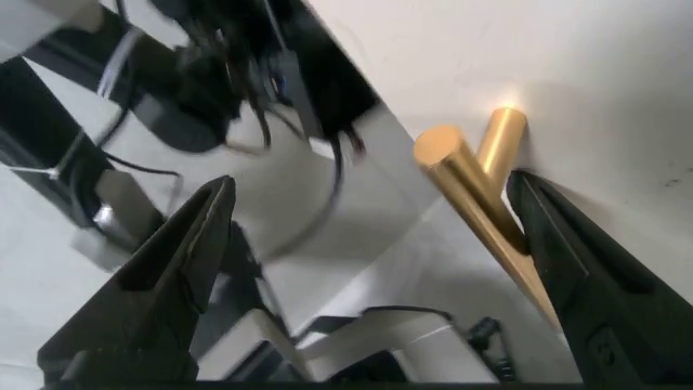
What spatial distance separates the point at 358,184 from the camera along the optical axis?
0.779 metres

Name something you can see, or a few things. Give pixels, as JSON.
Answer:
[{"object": "gold bar handle", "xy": [483, 178]}]

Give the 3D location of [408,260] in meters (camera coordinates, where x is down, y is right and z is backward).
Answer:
(0.169, 0.164, -0.903)

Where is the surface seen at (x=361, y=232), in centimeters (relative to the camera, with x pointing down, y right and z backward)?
(9.4, 4.1, -86.7)

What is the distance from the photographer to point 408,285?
870 millimetres

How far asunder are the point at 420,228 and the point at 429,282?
0.467 feet

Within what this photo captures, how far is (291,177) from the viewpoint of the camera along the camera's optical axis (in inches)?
28.32

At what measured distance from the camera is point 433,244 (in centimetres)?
87.9

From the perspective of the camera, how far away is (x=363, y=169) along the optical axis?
773 mm

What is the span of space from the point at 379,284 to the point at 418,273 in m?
0.110

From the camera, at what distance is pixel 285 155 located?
692 millimetres

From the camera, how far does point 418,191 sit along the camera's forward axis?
0.847 m

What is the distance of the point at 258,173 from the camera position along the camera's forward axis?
692 mm
